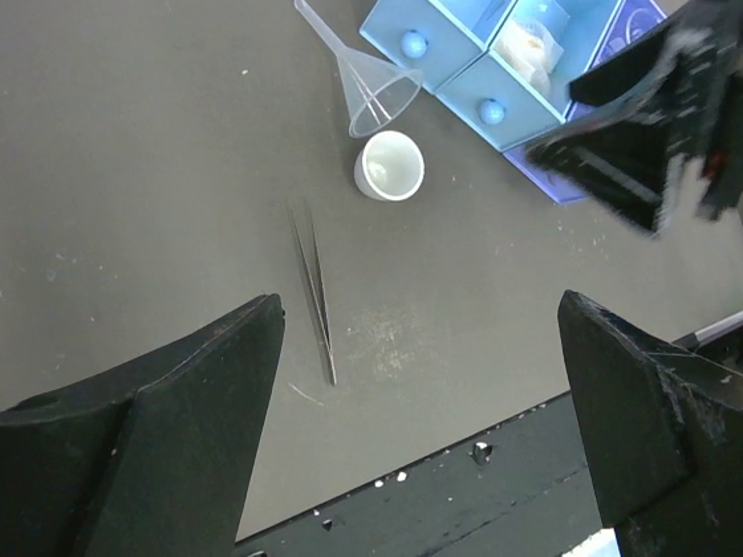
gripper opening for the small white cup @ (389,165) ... 4.7 centimeters
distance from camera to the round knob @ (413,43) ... 35.2 centimeters
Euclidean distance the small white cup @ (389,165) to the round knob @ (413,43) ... 8.4 centimeters
